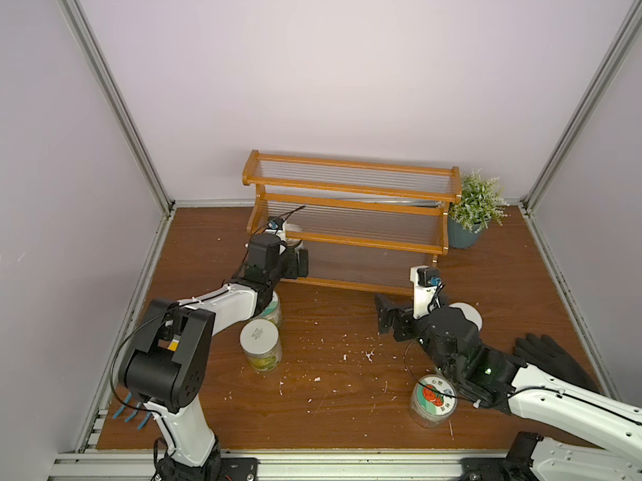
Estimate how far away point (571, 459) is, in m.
0.58
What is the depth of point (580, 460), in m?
0.57
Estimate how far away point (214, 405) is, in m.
0.84
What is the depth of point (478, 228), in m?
1.01
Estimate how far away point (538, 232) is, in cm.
122.0
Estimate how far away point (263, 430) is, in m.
0.81
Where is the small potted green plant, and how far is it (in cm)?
(482, 206), 98.1 cm
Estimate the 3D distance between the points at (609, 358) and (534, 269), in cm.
27.5
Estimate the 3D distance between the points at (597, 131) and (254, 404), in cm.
106.7
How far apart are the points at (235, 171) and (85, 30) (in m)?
0.44
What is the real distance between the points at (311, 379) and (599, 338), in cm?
74.0
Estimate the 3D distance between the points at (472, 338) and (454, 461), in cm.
37.9
